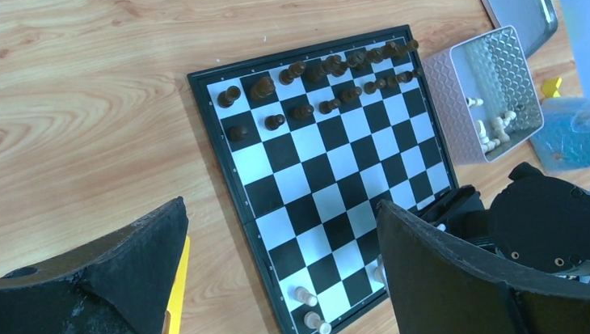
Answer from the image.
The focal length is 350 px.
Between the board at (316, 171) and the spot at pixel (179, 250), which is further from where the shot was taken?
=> The board at (316, 171) is further away.
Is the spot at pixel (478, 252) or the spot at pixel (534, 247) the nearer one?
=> Looks like the spot at pixel (478, 252).
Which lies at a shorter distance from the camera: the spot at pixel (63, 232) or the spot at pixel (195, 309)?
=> The spot at pixel (63, 232) is the nearer one.
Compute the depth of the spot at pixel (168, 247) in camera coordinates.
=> Estimated at 12.4 cm.
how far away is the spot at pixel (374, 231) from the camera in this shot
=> Depth: 42.7 cm.
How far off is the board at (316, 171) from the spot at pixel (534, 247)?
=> 22.6 cm
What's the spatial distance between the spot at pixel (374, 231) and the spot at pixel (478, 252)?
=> Best guess: 34.2 cm.
